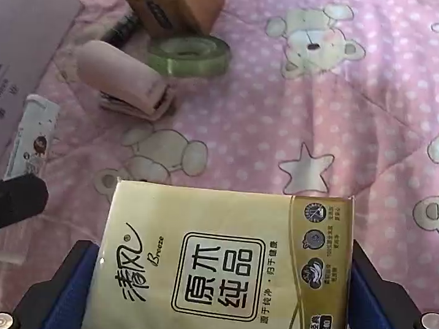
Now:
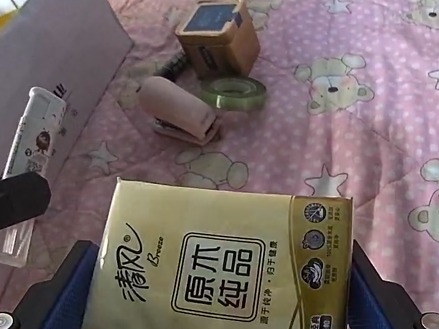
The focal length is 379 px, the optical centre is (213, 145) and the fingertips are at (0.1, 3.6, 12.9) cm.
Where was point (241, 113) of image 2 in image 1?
[199, 80]
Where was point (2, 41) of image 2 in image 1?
out of view
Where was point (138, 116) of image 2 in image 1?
[82, 89]
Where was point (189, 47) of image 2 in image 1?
[136, 3]
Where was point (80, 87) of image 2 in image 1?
[20, 60]
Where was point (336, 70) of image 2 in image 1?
[317, 22]
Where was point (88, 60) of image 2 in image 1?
[30, 28]
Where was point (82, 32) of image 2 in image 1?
out of view
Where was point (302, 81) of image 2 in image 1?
[275, 38]
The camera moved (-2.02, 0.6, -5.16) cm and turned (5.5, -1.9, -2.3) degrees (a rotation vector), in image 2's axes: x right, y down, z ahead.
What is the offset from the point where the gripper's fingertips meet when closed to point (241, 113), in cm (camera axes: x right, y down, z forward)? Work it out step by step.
Match in image 1: (199, 80)
Lens distortion: small
Without the rotation = (199, 80) rotated by (-5.5, 1.9, 2.3) degrees = (214, 117)
Shift in x = 214 - 241 = -27 px
Pixels from centre = 214 - 213 = 1 px
Depth = (focal length * move right - pixels from centre * move ahead) / shift = (379 * (-2.02) - 1 * (-5.16)) / (-27) = (-765.58 - (-5.16)) / (-27) = -760.42 / (-27) = 28.2 cm
Right of the camera = (x - centre x) * depth / focal length = (241 - 213) * 28.2 / 379 = 2.1 cm
Down from the camera = (y - centre y) * depth / focal length = (113 - 145) * 28.2 / 379 = -2.4 cm
Offset = (right, down, depth) - fingertips = (2.1, -2.4, 28.2) - (0.1, 3.6, 12.9) = (2.0, -6.0, 15.3) cm
Would closing now pinch that exact spot? no
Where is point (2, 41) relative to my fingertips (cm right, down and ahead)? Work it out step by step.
Match in image 1: out of view, so can't triangulate
Depth ≈ 23.9 cm
Right of the camera ≈ -15.4 cm
Down from the camera ≈ -7.6 cm
Offset = (right, down, depth) - fingertips = (-15.4, -7.6, 23.9) - (0.1, 3.6, 12.9) = (-15.5, -11.2, 11.0) cm
Would closing now pinch that exact spot? no
